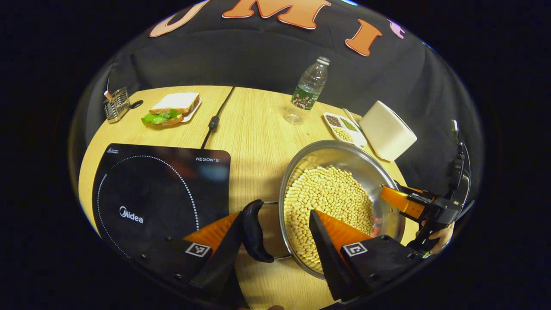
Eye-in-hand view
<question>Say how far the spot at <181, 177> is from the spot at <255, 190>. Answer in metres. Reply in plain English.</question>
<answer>The estimated distance from the spot at <255, 190> to the spot at <181, 177> is 0.118 m.</answer>
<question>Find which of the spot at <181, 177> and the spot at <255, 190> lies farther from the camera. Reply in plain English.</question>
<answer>Looking at the spot at <181, 177> and the spot at <255, 190>, the one further back is the spot at <255, 190>.</answer>
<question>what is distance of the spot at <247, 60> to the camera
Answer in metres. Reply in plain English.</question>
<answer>The spot at <247, 60> sits 0.350 m from the camera.</answer>
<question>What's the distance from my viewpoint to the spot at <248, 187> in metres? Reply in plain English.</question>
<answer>In camera coordinates, the spot at <248, 187> has a depth of 0.214 m.</answer>
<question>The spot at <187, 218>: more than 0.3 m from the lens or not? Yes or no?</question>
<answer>no</answer>
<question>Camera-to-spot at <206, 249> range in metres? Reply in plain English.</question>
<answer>The spot at <206, 249> lies at roughly 0.064 m from the camera.</answer>
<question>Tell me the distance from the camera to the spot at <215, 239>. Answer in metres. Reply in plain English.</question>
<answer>Measured from the camera, the spot at <215, 239> is 0.084 m away.</answer>
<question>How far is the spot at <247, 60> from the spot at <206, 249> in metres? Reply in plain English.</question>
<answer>The estimated distance from the spot at <206, 249> to the spot at <247, 60> is 0.527 m.</answer>
